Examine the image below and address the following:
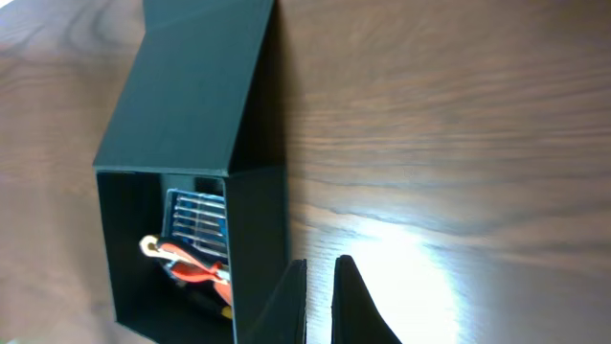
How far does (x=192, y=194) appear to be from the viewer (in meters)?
0.344

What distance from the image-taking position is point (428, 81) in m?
0.228

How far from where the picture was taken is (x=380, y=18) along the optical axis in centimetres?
23.9

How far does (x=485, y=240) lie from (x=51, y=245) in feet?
2.473

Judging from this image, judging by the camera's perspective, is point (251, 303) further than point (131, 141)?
No

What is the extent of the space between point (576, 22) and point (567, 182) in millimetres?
96

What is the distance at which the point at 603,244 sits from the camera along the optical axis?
192 mm

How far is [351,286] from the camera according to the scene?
78 millimetres

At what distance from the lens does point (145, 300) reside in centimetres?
38.3

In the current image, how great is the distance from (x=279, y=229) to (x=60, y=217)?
51.1 cm

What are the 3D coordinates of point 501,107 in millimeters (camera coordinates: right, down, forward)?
(132, -43, 208)

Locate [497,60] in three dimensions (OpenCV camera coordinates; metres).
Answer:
(0.128, -0.074, 0.206)

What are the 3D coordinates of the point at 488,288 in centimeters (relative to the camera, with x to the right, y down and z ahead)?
(13.5, 8.6, 22.8)

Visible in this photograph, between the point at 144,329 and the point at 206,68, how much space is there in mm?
296

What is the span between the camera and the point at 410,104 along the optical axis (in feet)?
0.777

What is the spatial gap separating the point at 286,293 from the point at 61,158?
62.8 centimetres

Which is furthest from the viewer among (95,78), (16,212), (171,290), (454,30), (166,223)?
(16,212)

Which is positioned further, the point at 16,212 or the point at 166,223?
the point at 16,212

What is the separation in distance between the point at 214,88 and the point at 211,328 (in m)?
0.262

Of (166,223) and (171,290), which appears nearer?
(166,223)

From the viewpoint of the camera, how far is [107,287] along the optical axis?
0.519 meters

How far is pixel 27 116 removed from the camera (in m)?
0.588

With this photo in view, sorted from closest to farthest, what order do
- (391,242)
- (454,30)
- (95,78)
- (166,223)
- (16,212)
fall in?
(454,30)
(391,242)
(166,223)
(95,78)
(16,212)
